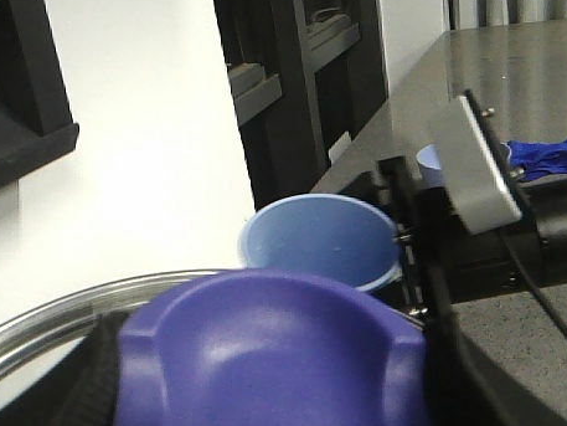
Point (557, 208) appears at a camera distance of 31.1cm.
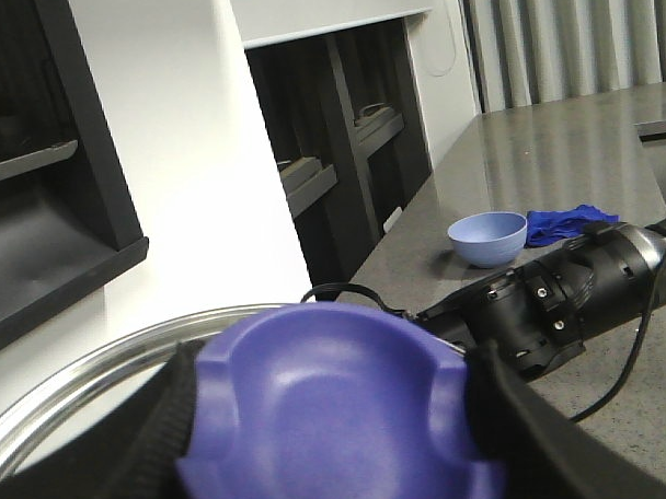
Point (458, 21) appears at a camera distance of 232.5cm.
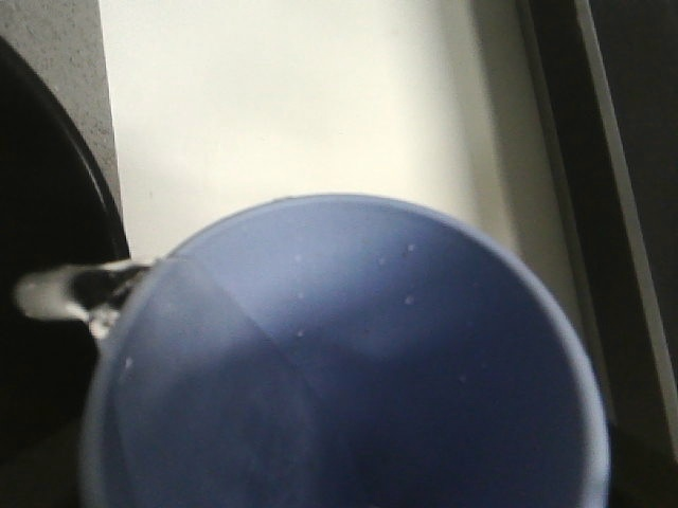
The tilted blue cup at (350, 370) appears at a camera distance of 11.7cm.
